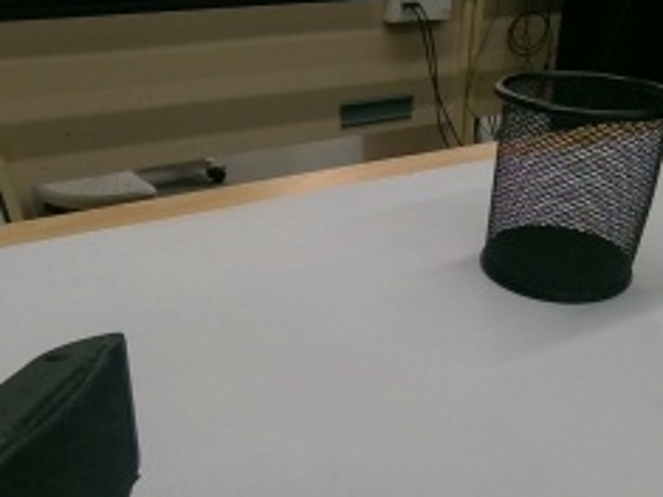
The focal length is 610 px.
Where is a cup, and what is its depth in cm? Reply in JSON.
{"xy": [579, 179], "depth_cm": 28.1}
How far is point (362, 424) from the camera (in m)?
0.24
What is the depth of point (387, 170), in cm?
54.7
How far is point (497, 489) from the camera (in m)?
0.21
